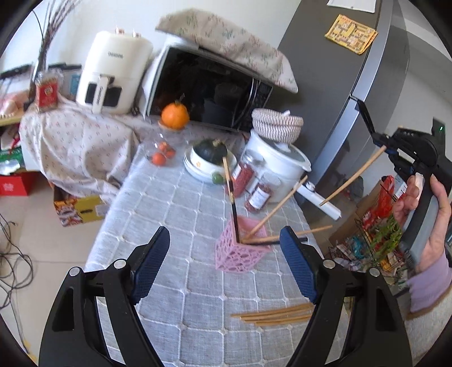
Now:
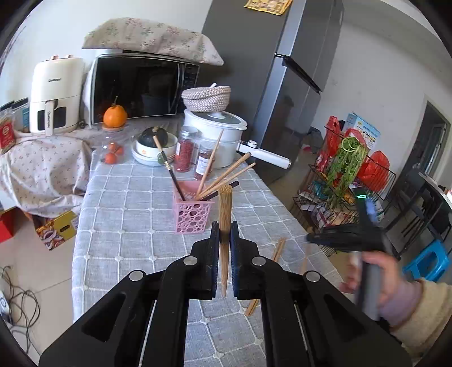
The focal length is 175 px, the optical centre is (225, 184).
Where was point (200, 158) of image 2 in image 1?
[258, 189]
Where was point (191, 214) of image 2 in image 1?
[241, 256]
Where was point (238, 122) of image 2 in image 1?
[302, 159]
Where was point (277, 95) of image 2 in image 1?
[344, 140]
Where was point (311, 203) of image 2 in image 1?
[345, 258]
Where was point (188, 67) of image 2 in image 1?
[262, 85]
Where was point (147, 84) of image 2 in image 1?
[216, 91]
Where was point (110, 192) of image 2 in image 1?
[150, 199]
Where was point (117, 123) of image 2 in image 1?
[176, 124]
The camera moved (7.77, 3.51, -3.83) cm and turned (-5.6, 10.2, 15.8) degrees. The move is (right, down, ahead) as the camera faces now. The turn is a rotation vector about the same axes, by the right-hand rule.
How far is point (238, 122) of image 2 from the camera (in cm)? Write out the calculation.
Same point in image 1: (302, 159)
Lens distortion: too large to triangulate
Depth by eye ≈ 62.0 cm
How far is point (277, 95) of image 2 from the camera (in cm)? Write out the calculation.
Same point in image 1: (344, 140)
Lens distortion: too large to triangulate
Depth by eye ≈ 65.3 cm
